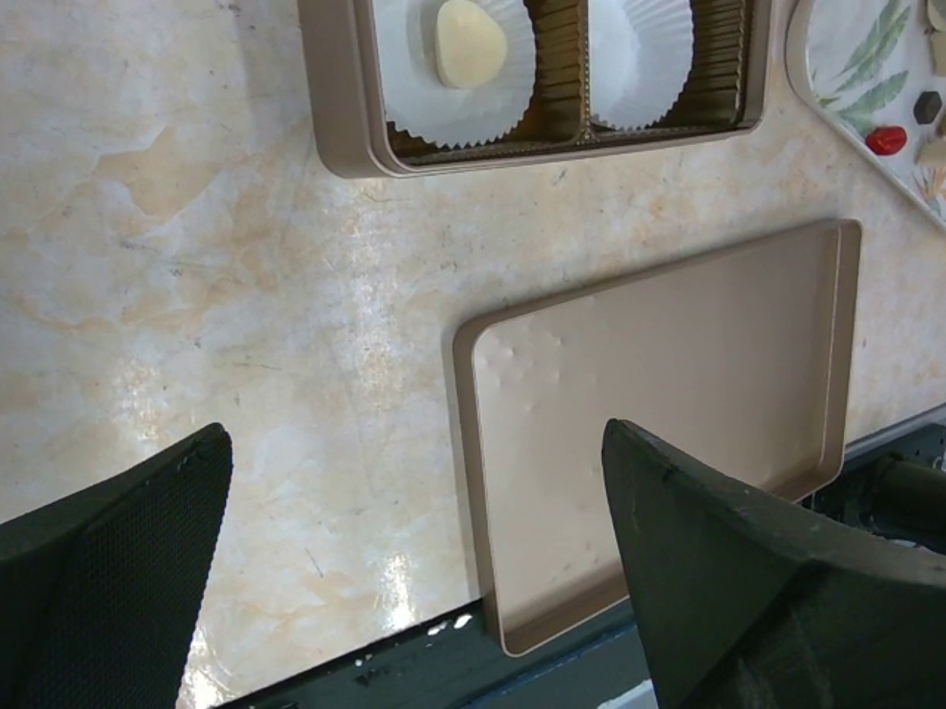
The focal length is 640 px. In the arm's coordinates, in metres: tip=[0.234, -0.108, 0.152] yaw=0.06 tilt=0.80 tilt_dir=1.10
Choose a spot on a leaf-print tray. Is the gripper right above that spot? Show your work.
Leaf-print tray: pixel (856, 48)
Spot straight below the gripper: (263, 340)
Gap right in the image: about 0.377 m
Gap up in the image: about 0.161 m
Image right, in the arm's axes = (cos(yaw), sin(yaw)) = (cos(0.06), sin(0.06)) = (0.998, 0.060)
Image up, in the arm's axes = (-sin(yaw), cos(yaw)) = (-0.060, 0.998)
Move = gap right * image right + gap up * image up = 0.377 * (0.998, 0.060) + 0.161 * (-0.060, 0.998) = (0.367, 0.183) m
New position = tip + move = (0.234, -0.108) + (0.367, 0.183) = (0.601, 0.075) m
Length of the move = sqrt(0.367^2 + 0.183^2) = 0.410 m
Lined up (within 0.02 m)? 0.410 >= 0.02, so no
